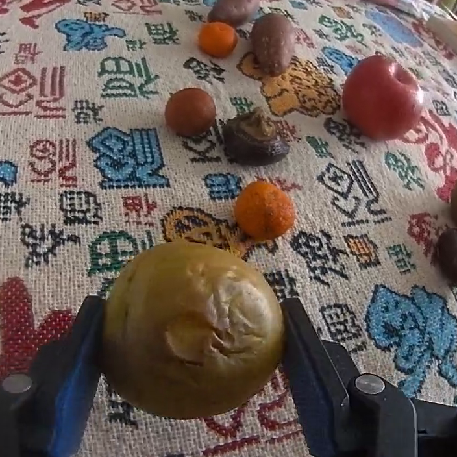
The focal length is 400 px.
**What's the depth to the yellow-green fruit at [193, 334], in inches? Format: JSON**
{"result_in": 3.4}

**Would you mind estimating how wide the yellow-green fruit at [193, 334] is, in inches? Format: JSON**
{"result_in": 1.8}

